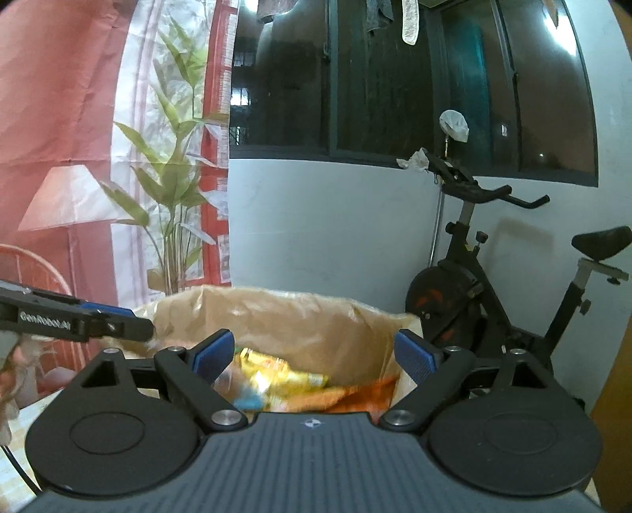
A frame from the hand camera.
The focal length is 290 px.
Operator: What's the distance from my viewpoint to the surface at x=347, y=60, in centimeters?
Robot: It's about 129.3 cm away.
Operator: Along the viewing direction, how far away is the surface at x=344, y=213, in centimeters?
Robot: Its depth is about 129.5 cm.
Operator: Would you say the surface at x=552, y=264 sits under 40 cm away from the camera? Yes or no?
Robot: No
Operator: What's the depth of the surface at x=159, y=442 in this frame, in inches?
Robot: Estimated at 1.7 in.
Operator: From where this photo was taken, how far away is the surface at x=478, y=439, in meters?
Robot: Looks like 0.044 m.
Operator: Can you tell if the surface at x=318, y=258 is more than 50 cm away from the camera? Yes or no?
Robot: Yes
